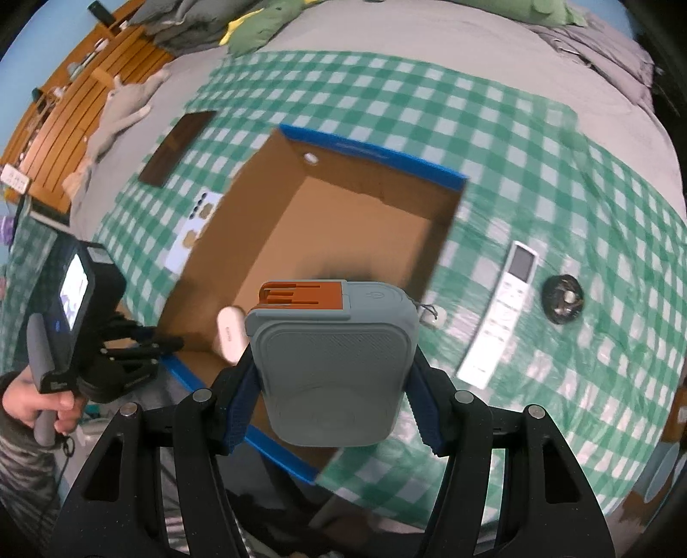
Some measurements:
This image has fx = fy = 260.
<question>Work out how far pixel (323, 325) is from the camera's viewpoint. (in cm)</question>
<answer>9.1 cm</answer>
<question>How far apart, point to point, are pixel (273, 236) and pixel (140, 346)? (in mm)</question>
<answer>229 mm</answer>
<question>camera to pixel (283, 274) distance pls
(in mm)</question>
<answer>347 mm</answer>
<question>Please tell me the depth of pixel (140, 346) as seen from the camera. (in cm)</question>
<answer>20.1 cm</answer>
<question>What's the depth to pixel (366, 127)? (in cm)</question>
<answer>37.2 cm</answer>
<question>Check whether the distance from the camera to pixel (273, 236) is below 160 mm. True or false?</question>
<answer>False</answer>
